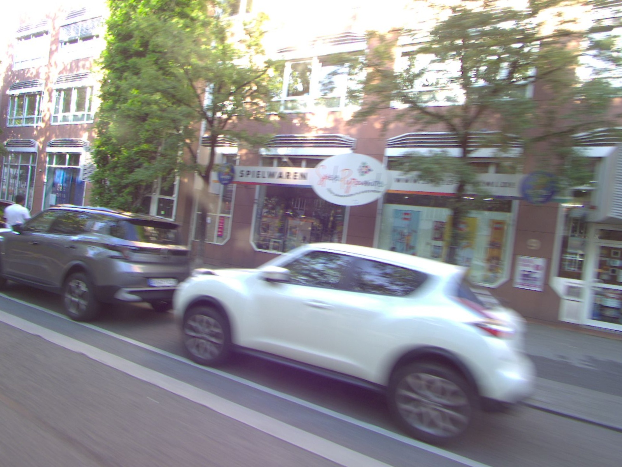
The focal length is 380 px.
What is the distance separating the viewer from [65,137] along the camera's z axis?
68.9 feet

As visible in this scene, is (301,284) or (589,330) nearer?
(301,284)

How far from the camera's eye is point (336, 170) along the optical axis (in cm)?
1203

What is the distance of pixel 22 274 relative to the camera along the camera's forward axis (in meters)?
6.07

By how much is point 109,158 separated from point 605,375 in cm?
1775

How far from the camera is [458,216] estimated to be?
933cm

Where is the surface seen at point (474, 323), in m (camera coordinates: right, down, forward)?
(1.38, 0.73, 3.31)

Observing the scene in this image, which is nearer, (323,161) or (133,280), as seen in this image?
(133,280)

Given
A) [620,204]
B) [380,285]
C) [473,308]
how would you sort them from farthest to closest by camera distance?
1. [620,204]
2. [380,285]
3. [473,308]

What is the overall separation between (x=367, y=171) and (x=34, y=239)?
8.56 metres

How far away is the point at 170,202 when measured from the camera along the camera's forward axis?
15.7 meters

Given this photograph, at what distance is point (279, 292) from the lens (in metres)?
4.10

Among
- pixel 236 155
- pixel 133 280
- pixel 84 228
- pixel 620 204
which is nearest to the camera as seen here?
pixel 133 280

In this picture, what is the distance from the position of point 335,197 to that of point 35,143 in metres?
20.4

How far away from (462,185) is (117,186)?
1363 cm

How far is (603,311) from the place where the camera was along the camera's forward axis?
1208cm

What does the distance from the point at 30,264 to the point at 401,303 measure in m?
5.94

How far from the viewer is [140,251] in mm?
5475

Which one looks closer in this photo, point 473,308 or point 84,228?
point 473,308

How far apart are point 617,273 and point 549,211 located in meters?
3.35

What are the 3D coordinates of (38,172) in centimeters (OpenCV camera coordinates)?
(-1620, -348, 2203)

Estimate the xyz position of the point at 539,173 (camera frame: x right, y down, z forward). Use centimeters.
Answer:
(503, -127, 880)

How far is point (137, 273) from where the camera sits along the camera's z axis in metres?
5.42
